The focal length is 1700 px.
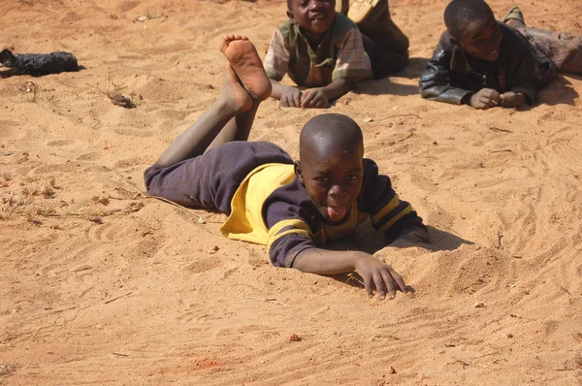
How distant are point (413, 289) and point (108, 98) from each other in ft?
23.1

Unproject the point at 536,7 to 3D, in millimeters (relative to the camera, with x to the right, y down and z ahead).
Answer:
(2911, -2199, 20156)

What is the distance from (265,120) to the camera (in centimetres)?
1391

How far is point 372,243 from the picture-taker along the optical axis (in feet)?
31.7

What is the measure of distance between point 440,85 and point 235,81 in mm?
4605

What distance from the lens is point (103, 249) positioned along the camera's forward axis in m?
9.26

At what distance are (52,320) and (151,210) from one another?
111 inches

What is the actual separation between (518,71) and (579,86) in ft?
3.26

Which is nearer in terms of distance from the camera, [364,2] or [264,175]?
[264,175]

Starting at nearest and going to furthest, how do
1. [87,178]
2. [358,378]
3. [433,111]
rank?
[358,378]
[87,178]
[433,111]

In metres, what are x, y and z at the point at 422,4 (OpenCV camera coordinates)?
(1.62, -2.33, 21.02)

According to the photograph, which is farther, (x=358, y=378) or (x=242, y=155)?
(x=242, y=155)

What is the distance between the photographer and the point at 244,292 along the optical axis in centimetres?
817

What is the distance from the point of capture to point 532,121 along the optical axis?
1391 centimetres

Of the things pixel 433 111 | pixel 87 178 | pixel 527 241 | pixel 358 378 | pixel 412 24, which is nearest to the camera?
pixel 358 378

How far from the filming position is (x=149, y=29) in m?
19.3

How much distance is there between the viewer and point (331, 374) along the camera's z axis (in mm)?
6621

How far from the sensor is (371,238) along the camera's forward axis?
9836mm

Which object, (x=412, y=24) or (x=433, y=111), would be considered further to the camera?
(x=412, y=24)

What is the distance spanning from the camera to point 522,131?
1347 cm

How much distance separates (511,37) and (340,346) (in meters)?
8.31

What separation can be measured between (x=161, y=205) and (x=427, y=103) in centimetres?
501

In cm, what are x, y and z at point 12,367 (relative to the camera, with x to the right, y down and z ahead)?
(-110, 69, 672)
